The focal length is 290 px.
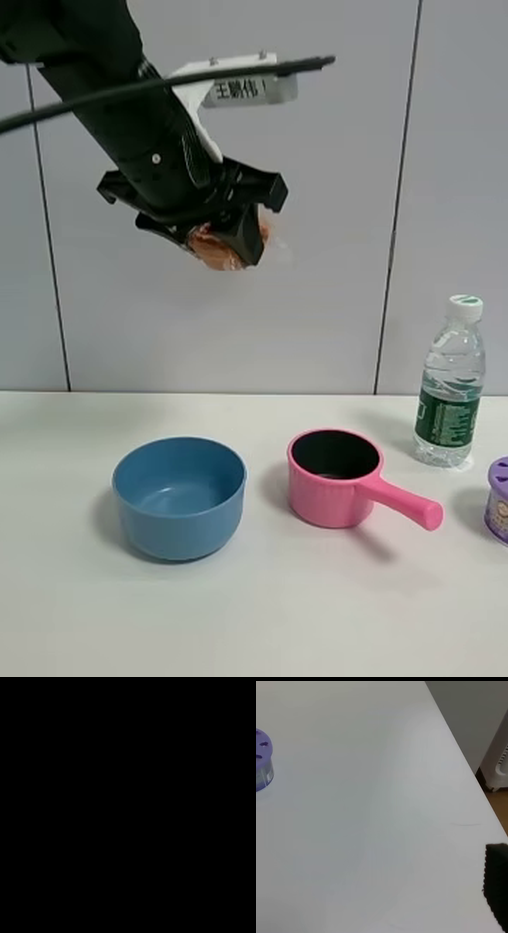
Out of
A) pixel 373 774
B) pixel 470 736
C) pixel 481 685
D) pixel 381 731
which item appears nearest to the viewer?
pixel 373 774

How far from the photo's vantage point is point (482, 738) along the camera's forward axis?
147.8 centimetres

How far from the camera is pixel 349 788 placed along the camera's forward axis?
46.2 centimetres

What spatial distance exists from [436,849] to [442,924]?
0.097 m

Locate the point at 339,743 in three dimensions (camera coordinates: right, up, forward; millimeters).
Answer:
(-80, 119, 529)

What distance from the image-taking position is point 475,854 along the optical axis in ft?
1.338

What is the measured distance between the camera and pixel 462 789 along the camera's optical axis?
485mm

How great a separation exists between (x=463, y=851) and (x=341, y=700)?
405mm

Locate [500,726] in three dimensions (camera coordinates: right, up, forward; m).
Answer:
(0.580, 0.396, 1.443)

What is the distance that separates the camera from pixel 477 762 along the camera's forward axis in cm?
160.7

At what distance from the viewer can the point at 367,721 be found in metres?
0.579

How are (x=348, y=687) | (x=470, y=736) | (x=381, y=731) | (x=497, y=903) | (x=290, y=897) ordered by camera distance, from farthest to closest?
1. (x=470, y=736)
2. (x=348, y=687)
3. (x=381, y=731)
4. (x=290, y=897)
5. (x=497, y=903)

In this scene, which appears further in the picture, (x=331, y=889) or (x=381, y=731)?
(x=381, y=731)

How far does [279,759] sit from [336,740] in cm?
10.9

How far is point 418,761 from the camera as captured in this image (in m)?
0.522

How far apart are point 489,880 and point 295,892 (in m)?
0.275

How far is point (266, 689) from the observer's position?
61.0 cm

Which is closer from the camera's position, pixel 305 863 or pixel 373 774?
pixel 305 863

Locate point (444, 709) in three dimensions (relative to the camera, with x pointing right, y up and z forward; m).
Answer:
(0.277, 0.432, 1.282)

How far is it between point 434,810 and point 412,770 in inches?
3.61

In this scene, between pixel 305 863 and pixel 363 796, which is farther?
pixel 363 796

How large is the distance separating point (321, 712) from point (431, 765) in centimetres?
25.3

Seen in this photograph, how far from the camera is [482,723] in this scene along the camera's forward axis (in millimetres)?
1393
